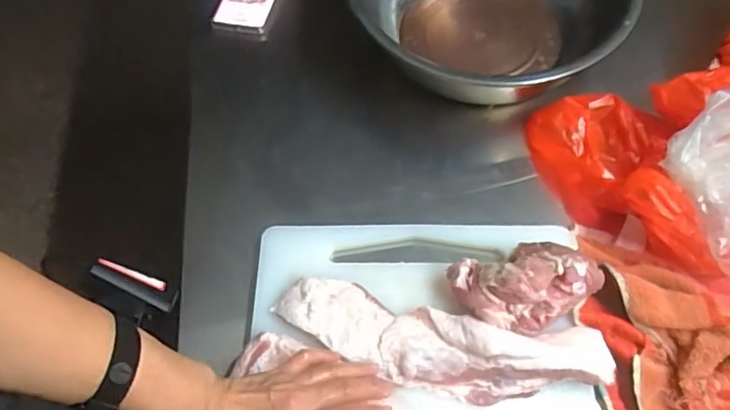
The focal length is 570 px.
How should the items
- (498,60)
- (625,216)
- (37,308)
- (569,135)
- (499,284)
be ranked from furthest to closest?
1. (498,60)
2. (569,135)
3. (625,216)
4. (499,284)
5. (37,308)

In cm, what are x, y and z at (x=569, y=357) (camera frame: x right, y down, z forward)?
(18.3, 13.7, 50.0)

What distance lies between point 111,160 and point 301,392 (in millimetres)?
485

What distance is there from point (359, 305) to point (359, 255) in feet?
0.26

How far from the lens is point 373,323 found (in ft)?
1.81

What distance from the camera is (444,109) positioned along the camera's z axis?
2.389 feet

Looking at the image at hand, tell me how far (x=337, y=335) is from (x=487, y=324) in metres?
0.14

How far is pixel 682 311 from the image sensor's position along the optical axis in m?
0.52

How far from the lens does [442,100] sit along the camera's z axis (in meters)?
0.72

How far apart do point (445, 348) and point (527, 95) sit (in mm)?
348

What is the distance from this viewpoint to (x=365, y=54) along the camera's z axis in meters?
0.69

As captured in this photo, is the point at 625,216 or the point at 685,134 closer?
the point at 685,134

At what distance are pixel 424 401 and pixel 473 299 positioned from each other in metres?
0.11

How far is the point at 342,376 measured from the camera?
1.656 ft

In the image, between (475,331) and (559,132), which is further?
(559,132)

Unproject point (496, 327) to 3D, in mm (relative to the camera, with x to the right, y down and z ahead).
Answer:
(122, 114, 521)

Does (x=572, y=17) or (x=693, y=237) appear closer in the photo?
(x=693, y=237)

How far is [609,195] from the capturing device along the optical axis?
0.59 meters

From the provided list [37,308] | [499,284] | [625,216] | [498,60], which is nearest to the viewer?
[37,308]

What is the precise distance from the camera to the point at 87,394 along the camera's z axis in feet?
1.33

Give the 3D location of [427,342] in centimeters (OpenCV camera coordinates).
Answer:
(5.9, 13.0, 53.4)

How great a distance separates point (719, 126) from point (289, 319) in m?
0.44

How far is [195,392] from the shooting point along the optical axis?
0.45m
